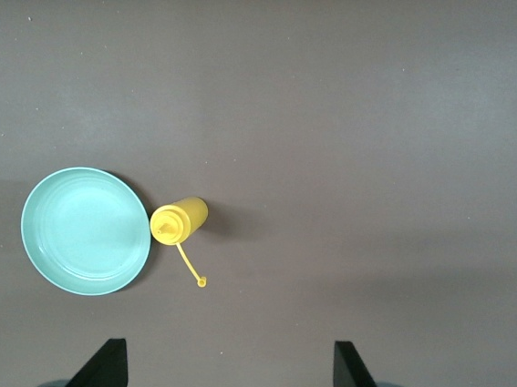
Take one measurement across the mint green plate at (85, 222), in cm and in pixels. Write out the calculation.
True size ~ 19.7 cm
Edges: (85, 168), (85, 294)
Size in the image = 294 - 168 = 126 px
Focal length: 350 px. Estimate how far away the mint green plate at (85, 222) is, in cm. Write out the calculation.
Distance = focal length * true size / size in the image = 350 * 19.7 / 126 = 54.7 cm
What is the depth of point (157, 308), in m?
0.575
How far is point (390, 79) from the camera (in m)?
0.508
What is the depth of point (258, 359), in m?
0.585
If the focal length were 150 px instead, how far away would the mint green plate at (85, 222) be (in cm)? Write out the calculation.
Distance = focal length * true size / size in the image = 150 * 19.7 / 126 = 23.5 cm
